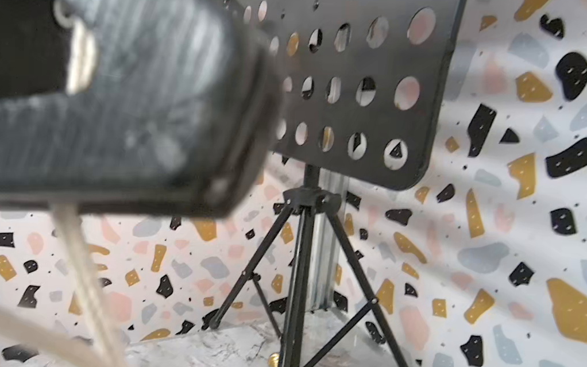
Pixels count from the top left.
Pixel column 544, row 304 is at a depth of 499 mm.
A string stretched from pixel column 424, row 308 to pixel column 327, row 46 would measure 393 mm.
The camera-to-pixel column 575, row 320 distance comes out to 476 mm.
